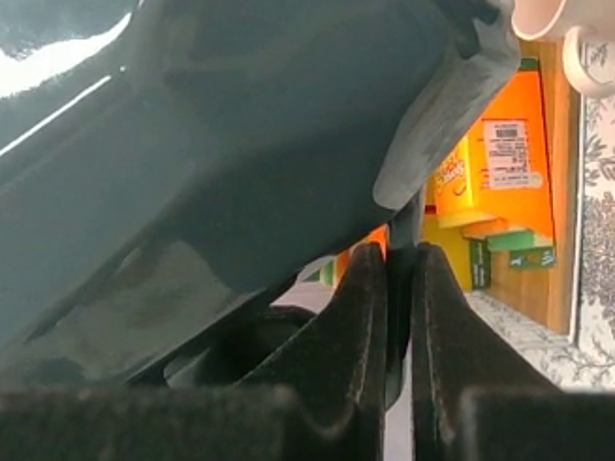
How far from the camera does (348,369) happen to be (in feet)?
0.286

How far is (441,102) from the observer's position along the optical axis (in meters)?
0.087

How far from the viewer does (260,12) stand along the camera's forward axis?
0.080 m

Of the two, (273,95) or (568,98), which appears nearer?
(273,95)

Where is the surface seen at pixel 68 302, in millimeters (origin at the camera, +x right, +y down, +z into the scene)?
(-29, 9, 96)

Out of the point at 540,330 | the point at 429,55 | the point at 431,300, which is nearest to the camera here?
the point at 429,55

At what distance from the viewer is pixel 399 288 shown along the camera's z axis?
0.385ft

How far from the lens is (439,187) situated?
1.893ft

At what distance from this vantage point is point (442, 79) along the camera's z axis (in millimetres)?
84

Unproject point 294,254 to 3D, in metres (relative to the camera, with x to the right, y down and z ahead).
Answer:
(-0.001, 0.003, 0.097)

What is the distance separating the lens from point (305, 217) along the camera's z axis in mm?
93

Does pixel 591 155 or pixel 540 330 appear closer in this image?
pixel 591 155

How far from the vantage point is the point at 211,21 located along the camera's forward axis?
0.261 feet

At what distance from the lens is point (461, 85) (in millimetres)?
88

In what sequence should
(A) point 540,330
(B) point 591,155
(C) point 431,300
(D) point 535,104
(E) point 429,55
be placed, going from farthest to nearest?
(A) point 540,330, (D) point 535,104, (B) point 591,155, (C) point 431,300, (E) point 429,55

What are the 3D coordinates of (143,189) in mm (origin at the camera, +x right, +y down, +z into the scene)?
(-18, -5, 86)

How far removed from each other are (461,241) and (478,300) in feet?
0.219

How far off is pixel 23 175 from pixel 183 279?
2.2cm

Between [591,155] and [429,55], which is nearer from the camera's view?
[429,55]

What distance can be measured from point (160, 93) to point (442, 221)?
513 millimetres

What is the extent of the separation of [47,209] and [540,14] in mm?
402

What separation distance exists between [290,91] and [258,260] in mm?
24
